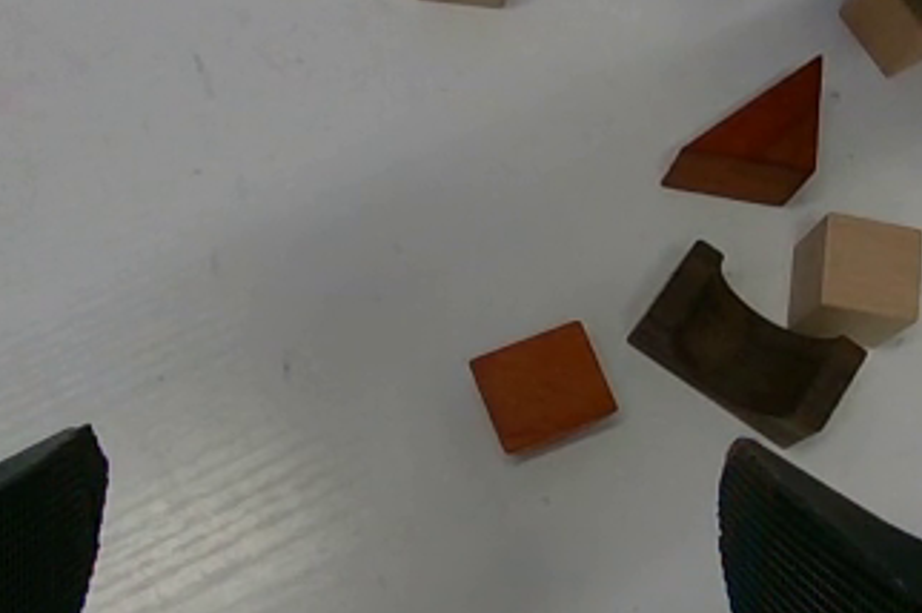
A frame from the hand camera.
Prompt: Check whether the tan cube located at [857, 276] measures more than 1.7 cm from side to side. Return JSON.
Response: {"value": true}

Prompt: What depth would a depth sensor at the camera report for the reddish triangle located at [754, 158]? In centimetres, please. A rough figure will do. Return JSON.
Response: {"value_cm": 34}

